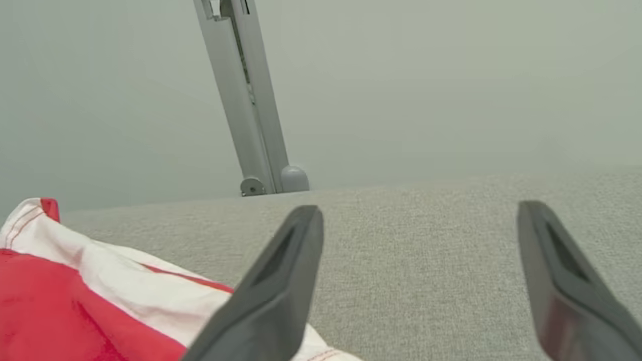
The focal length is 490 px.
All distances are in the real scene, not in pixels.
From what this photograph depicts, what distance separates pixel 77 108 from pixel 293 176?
315mm

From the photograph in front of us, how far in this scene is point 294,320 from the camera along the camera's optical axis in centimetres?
8.8

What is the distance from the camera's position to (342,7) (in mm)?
650

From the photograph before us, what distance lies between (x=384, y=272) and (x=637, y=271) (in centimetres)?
15.1

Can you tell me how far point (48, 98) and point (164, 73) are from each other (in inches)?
6.87

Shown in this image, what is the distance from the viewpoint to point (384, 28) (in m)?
0.654

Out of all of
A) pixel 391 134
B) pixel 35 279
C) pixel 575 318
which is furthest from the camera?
pixel 391 134

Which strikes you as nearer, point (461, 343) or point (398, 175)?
point (461, 343)

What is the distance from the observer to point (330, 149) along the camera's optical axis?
2.461 ft

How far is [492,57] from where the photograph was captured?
0.649 meters

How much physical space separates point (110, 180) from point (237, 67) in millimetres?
275

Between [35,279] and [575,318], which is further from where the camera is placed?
[35,279]

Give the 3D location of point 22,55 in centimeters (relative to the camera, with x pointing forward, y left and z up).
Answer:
(72.5, 39.9, 16.9)

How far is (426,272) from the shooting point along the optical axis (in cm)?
29.6

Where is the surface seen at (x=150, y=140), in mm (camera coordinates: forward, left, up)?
(762, 244, 58)

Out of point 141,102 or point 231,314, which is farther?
point 141,102

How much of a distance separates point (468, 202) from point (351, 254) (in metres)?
0.108

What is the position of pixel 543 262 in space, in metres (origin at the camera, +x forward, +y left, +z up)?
(0.085, -0.040, -0.015)

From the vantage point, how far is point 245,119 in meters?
0.735

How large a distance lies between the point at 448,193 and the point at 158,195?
54.3 centimetres

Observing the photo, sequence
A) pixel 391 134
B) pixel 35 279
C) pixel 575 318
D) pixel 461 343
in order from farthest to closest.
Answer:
1. pixel 391 134
2. pixel 35 279
3. pixel 461 343
4. pixel 575 318

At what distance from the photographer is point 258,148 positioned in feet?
2.473

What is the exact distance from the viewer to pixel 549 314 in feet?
0.263
